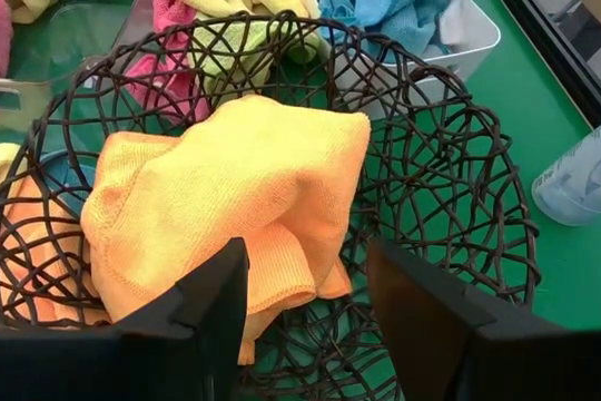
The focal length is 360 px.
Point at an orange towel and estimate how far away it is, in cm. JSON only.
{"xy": [252, 179], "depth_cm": 19.2}
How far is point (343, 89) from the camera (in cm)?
32.0
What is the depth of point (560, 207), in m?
0.313
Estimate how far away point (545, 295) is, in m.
0.298
